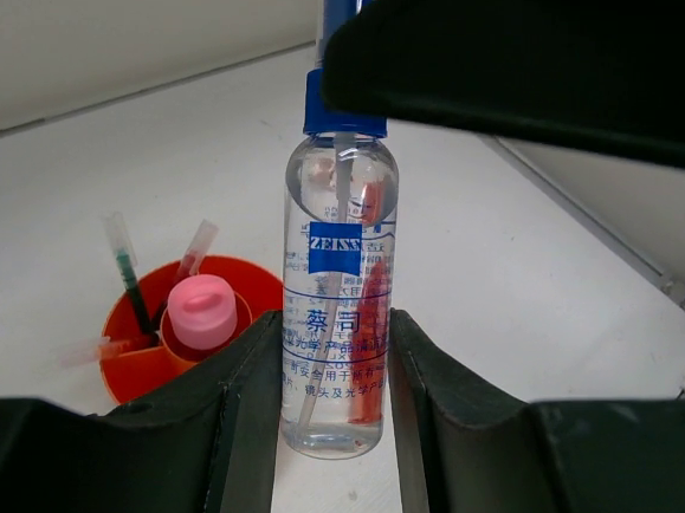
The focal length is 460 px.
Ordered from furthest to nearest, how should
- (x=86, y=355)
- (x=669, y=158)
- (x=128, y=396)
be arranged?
(x=86, y=355) > (x=128, y=396) > (x=669, y=158)

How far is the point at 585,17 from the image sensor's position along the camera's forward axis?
6.9cm

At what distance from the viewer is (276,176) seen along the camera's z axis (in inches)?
22.51

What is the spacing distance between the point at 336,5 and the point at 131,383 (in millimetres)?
311

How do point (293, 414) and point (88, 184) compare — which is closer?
point (293, 414)

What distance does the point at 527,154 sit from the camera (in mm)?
713

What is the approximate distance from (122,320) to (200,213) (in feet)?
0.646

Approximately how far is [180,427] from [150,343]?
1.050 feet

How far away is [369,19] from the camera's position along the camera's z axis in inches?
3.00

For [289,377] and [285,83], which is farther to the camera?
[285,83]

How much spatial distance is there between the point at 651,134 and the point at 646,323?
579 mm

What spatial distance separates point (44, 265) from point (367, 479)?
1.194 feet

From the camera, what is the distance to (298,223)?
122mm

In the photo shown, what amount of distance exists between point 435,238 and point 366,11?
0.497 metres

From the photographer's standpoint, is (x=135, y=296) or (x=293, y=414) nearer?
(x=293, y=414)

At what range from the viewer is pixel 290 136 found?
617 mm

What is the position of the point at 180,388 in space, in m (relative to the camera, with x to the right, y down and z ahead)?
(-0.029, 0.024, 0.084)

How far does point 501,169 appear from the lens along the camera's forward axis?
65.8cm

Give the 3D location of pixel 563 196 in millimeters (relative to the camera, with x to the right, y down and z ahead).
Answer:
(325, -88, 669)

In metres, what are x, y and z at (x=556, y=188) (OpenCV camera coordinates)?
(0.318, -0.101, 0.679)

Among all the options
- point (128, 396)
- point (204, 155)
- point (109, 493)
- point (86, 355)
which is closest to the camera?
point (109, 493)

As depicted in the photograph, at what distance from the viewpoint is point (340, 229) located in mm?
118

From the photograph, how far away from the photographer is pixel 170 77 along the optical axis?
0.649m
